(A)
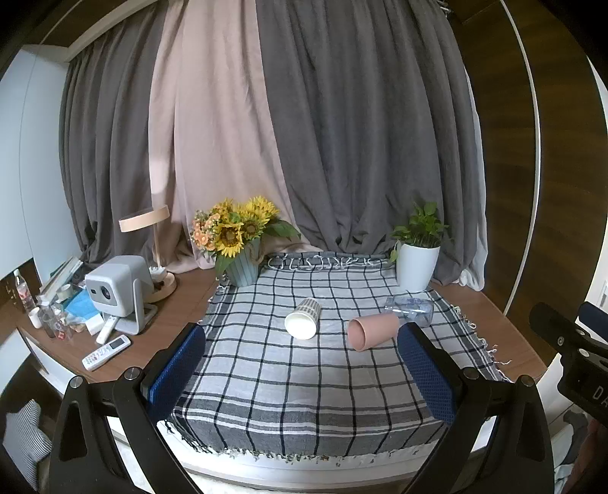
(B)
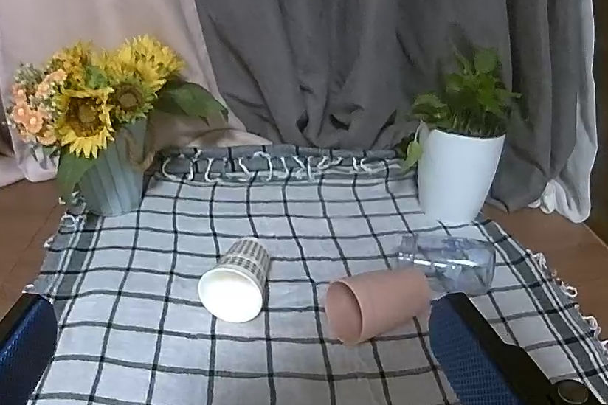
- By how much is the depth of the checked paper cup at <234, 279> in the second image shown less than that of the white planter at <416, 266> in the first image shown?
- 15 cm
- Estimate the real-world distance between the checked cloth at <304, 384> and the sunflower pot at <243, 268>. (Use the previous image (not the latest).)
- approx. 42 cm
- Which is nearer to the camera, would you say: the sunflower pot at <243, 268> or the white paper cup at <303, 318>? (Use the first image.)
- the white paper cup
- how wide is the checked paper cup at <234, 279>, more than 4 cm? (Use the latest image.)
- yes
